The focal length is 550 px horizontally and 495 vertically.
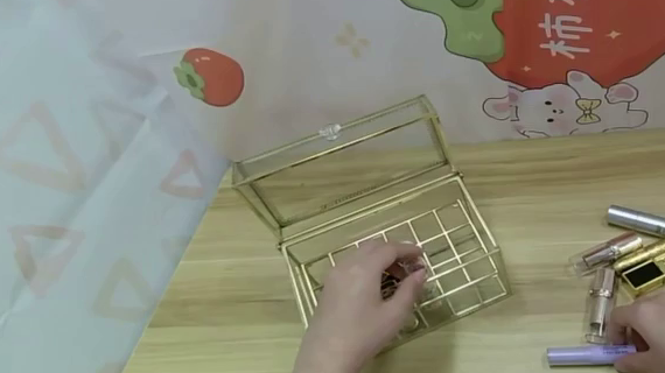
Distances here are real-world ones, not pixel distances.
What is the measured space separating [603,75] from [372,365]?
0.419 m

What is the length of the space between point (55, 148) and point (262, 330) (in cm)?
29.4

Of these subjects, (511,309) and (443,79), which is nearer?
(511,309)

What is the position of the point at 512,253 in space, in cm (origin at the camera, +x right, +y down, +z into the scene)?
(19.0, 8.3, 57.8)

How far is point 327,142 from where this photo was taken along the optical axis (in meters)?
0.504

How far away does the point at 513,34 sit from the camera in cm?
57.8

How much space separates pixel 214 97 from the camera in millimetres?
675

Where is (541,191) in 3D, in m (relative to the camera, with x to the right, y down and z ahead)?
(0.238, 0.010, 0.609)

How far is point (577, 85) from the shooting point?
589mm

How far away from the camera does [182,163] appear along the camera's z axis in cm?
79.9

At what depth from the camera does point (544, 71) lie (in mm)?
595

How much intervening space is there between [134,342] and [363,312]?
13.79 inches

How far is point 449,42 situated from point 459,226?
0.221 m

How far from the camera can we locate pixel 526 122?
2.194 feet

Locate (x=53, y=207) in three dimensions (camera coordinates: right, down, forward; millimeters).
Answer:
(-263, 19, 645)

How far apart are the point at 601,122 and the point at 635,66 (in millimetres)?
115

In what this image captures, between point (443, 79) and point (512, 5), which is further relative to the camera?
point (443, 79)

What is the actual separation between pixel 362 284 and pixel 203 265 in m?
0.318

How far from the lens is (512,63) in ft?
2.000

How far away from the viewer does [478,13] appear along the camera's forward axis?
534 mm
